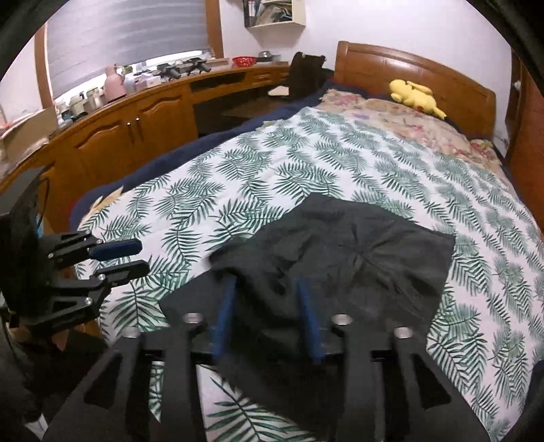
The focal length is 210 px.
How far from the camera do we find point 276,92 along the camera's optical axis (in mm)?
1401

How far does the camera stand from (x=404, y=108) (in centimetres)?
103.4

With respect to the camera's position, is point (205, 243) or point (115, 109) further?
point (115, 109)

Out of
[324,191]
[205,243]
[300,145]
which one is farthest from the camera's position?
[300,145]

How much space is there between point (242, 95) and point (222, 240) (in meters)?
1.481

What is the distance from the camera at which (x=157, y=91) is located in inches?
32.88

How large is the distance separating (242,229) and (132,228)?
238mm

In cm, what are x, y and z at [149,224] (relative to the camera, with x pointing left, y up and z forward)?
(23.5, 0.1, 37.8)

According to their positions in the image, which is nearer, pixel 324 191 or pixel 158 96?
pixel 324 191

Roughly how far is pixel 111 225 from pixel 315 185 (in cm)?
48.8

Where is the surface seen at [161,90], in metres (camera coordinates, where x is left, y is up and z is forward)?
(0.558, 0.722, 0.852)

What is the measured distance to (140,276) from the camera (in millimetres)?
164

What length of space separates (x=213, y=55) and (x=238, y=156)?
152.0 centimetres

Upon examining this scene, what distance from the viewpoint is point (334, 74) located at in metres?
1.395

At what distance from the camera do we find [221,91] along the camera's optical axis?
1.170 metres

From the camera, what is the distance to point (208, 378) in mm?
183

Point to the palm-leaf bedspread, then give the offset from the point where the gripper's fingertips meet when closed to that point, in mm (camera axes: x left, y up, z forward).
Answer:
(306, 160), offset (-113, 217, 428)

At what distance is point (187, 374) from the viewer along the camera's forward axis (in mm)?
46
